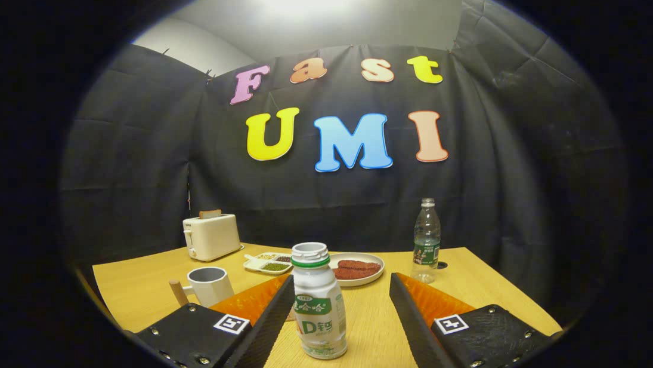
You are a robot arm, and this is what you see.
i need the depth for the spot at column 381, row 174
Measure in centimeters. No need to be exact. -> 86 centimeters
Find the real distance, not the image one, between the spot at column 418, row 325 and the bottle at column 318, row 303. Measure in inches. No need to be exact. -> 4 inches
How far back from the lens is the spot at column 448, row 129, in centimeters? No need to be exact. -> 79 centimeters
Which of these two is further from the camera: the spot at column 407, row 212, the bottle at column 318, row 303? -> the spot at column 407, row 212
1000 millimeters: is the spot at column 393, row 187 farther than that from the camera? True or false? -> false
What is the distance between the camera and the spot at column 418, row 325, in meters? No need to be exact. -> 0.06 meters
